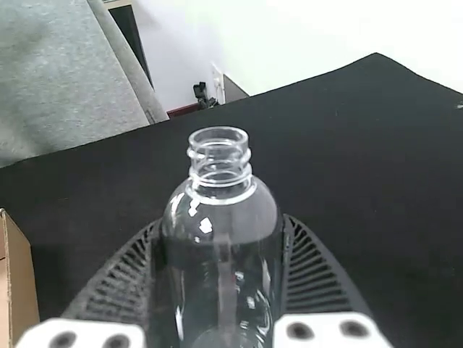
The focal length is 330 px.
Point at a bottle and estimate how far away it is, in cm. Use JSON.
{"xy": [222, 235], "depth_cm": 10.7}
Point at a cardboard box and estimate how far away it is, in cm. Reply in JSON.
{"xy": [18, 297], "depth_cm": 23.5}
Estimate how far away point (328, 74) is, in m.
0.484
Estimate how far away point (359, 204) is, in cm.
29.7
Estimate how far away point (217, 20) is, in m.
1.071
